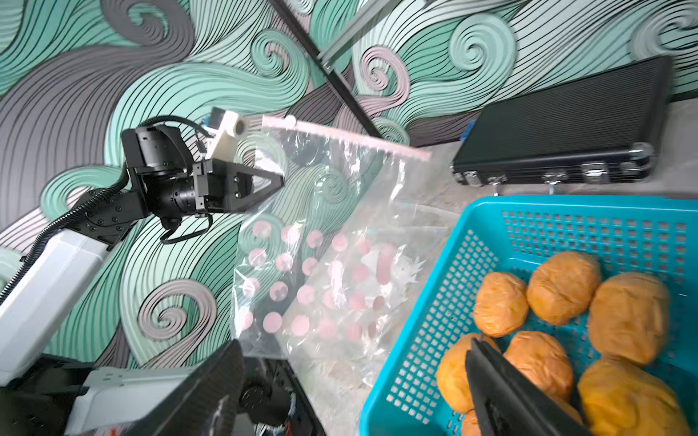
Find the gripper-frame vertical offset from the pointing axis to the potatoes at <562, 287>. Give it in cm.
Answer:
Down 11.3cm.
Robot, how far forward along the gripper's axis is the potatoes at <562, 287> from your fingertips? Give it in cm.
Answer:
16.5cm.
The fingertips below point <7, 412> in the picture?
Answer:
No.
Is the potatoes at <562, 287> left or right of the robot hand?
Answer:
Right.
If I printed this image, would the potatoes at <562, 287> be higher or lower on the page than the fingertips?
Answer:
Higher.
